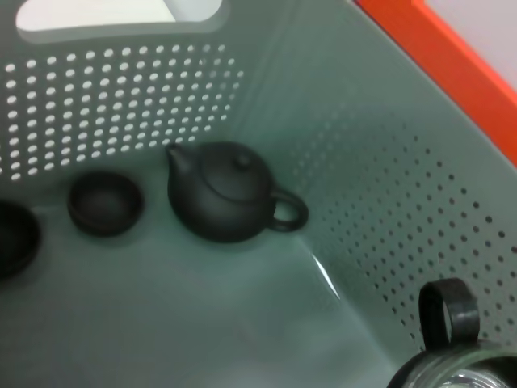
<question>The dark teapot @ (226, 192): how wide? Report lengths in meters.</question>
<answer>About 0.084 m, judging by the image.</answer>
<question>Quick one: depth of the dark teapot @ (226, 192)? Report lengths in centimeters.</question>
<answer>Its depth is about 32.8 cm.</answer>
